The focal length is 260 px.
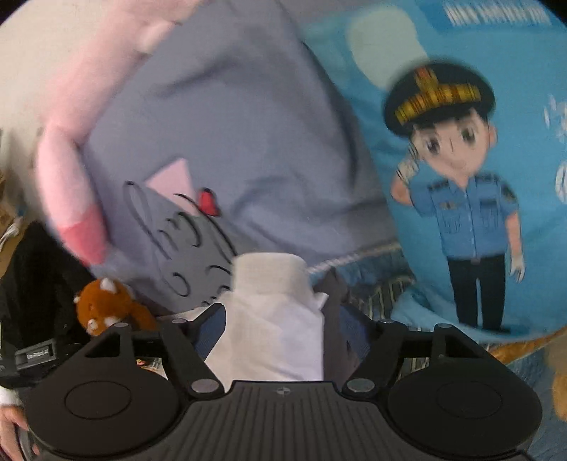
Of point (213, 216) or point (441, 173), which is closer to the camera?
point (441, 173)

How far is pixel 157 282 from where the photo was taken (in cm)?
55.8

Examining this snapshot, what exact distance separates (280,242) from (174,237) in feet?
0.713

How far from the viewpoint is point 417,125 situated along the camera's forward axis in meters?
0.188

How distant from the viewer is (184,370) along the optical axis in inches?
2.42

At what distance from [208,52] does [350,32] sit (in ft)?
0.607

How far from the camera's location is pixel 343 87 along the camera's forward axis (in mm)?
235

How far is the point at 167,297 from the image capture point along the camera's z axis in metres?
0.576

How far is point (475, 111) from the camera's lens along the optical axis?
149mm

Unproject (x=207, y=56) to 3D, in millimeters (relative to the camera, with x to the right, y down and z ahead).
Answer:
(-102, -249, 269)

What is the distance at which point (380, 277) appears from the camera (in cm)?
31.6

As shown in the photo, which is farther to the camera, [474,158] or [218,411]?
[474,158]

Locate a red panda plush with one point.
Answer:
[106,305]

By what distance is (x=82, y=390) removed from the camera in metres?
0.041

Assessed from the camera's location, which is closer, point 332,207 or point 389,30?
point 389,30

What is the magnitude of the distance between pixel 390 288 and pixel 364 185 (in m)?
0.130

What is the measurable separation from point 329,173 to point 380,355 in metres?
0.282

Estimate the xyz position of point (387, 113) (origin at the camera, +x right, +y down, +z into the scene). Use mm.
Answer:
(94, -122, 207)
